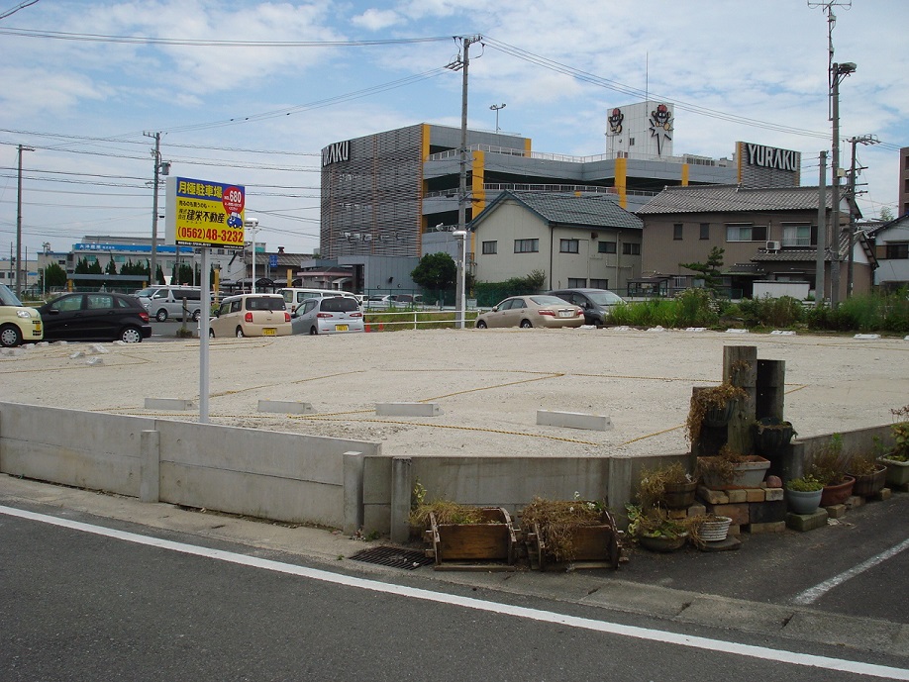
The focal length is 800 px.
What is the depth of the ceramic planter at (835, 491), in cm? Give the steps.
Edges: (820, 501), (853, 487)
Real span ≈ 34.0 cm
Apparent span = √((853 - 820)² + (501 - 487)²) = 36 px
Distance = focal length × real span / apparent span = 800 × 34.0 / 36 = 755.6 cm
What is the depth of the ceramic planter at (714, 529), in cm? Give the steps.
Edges: (697, 529), (729, 529)
Real span ≈ 26.8 cm
Apparent span = 729 - 697 = 32 px
Distance = focal length × real span / apparent span = 800 × 26.8 / 32 = 670.0 cm
